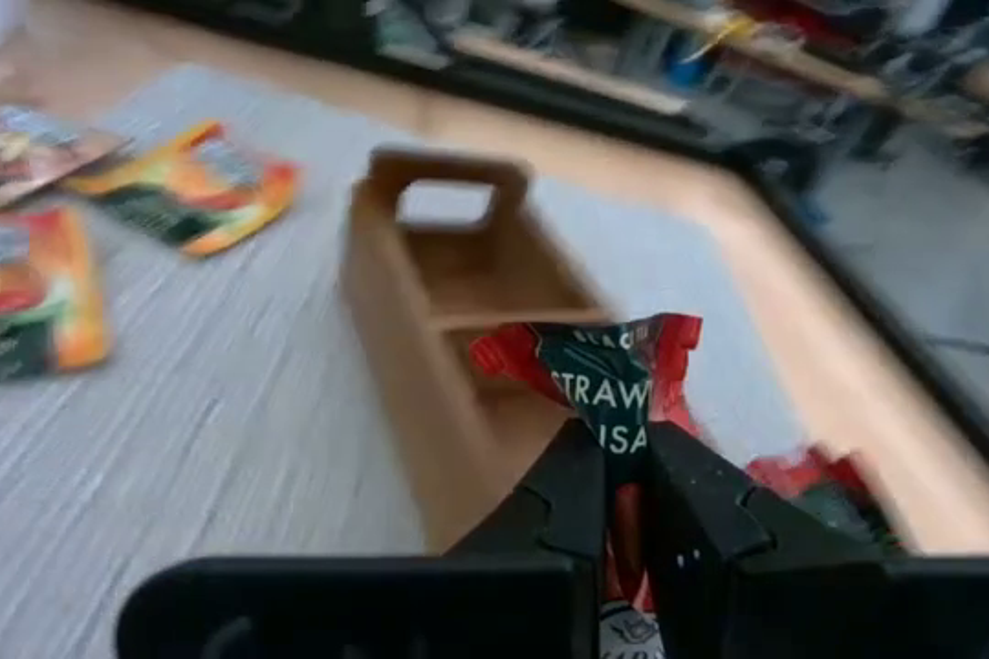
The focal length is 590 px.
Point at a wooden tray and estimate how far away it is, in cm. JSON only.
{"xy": [449, 282], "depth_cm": 25.5}
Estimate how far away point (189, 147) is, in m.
0.273
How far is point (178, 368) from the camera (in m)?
0.194
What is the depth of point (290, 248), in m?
0.258
